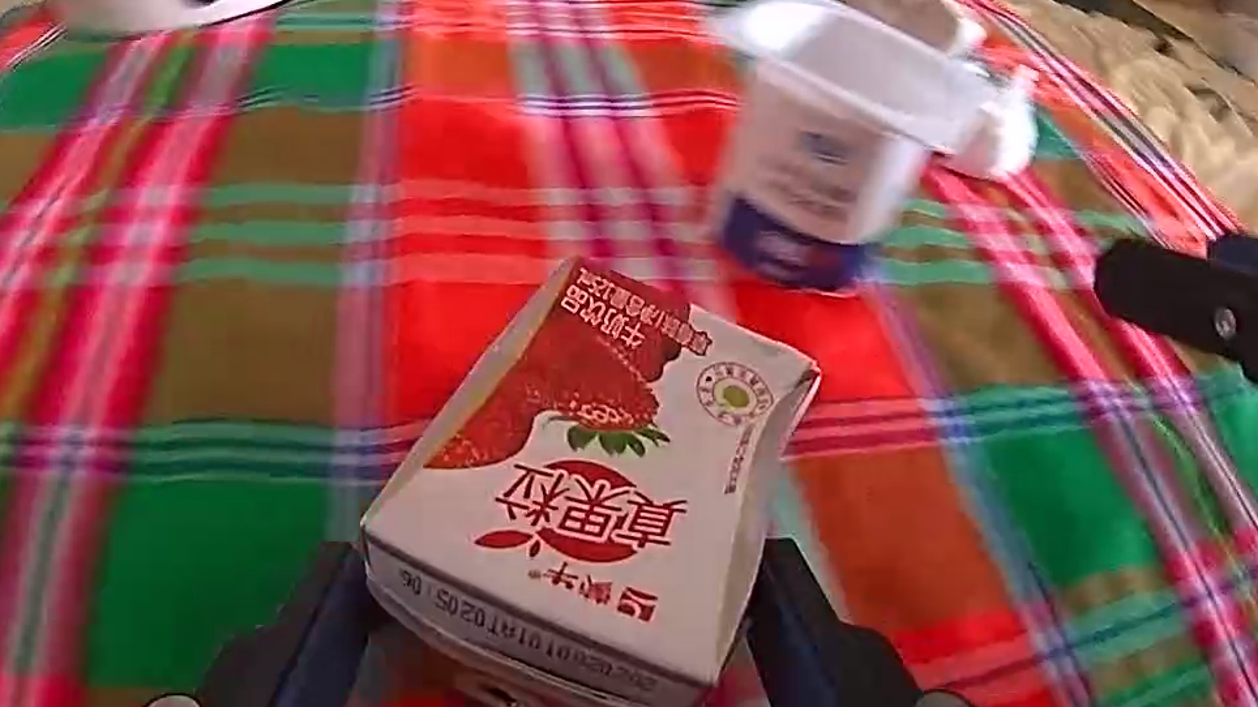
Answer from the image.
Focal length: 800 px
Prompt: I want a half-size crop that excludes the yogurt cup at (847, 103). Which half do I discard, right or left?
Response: Right

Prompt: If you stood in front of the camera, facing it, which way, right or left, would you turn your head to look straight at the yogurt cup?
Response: Left

